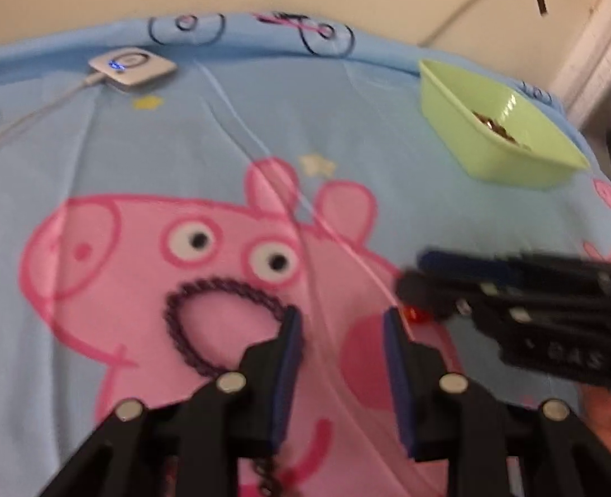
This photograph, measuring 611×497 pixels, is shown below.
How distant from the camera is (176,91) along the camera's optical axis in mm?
267

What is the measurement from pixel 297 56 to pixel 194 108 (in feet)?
0.51

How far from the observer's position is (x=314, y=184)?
0.23 m

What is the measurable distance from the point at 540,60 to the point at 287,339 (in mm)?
704

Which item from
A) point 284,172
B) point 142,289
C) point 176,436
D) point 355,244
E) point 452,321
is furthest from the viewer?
point 284,172

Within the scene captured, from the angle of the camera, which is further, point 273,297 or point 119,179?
point 119,179

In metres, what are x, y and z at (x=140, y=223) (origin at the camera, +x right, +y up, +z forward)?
(-0.092, 0.013, 0.176)

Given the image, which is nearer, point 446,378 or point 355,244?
point 446,378

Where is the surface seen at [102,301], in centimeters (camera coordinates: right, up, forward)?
(-9.8, -2.5, 14.4)

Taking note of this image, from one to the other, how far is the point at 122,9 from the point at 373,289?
375 mm

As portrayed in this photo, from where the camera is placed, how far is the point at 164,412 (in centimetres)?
7.2

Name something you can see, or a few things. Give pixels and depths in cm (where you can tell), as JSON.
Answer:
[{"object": "white charger puck", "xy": [132, 67], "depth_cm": 26.0}, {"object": "purple bead bracelet", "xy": [203, 315]}, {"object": "green bowl", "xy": [498, 142], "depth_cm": 22.9}]

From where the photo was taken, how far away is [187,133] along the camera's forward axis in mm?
232

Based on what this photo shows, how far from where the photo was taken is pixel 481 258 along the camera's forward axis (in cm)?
16.3

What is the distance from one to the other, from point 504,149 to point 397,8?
0.27m

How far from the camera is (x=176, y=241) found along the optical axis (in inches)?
6.89

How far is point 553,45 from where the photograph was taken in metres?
0.45

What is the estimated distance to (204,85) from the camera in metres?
0.28
